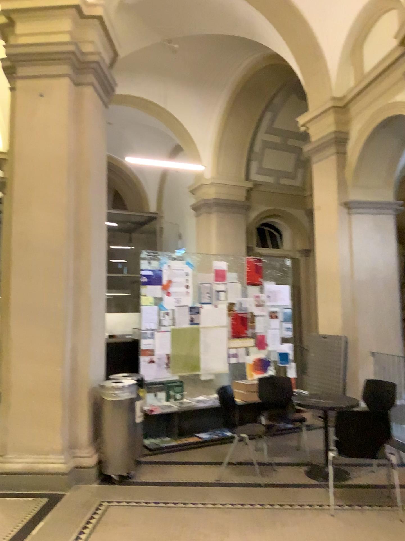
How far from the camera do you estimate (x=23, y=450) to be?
4.20 m

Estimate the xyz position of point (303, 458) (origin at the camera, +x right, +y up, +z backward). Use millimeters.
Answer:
(1032, -1946, -4617)

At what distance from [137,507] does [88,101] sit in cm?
394

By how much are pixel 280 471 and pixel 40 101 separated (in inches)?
172

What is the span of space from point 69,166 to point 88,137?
0.47 meters

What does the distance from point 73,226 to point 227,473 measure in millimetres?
2856

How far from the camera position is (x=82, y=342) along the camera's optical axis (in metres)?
4.49

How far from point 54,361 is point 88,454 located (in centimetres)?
99

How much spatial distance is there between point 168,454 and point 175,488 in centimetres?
79

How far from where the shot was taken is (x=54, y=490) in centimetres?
401

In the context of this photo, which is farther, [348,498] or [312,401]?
[312,401]

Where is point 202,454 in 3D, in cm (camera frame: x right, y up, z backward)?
(-1, -200, -485)

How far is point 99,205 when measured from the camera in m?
4.88

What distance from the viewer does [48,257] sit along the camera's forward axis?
4.34 metres

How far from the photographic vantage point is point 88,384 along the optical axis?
457 cm

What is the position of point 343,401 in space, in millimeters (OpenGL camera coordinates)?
(1328, -1251, -4246)

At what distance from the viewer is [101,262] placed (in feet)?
16.1

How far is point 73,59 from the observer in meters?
4.59

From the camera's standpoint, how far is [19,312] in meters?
4.32
